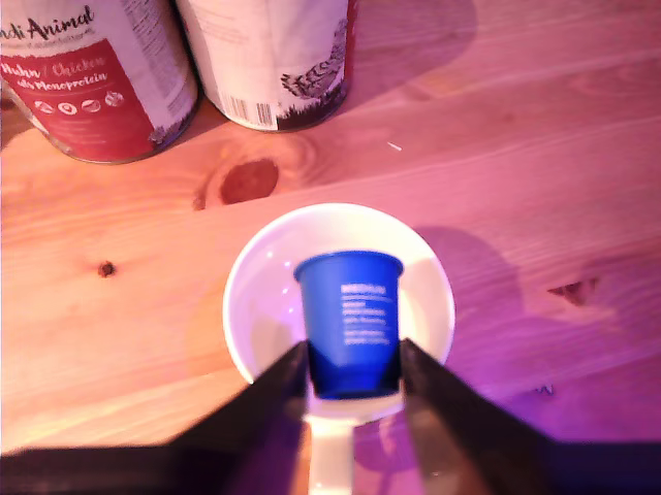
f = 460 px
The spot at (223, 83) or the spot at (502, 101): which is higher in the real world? the spot at (223, 83)
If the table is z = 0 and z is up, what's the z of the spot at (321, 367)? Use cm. approx. 11.8 centimetres
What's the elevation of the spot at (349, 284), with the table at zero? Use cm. approx. 12.7 centimetres
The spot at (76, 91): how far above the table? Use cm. approx. 6.4 centimetres
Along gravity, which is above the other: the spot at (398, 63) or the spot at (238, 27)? the spot at (238, 27)
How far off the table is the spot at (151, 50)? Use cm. approx. 6.9 centimetres
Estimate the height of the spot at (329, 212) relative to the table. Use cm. approx. 7.8 centimetres
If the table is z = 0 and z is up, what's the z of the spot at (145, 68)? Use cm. approx. 6.2 centimetres
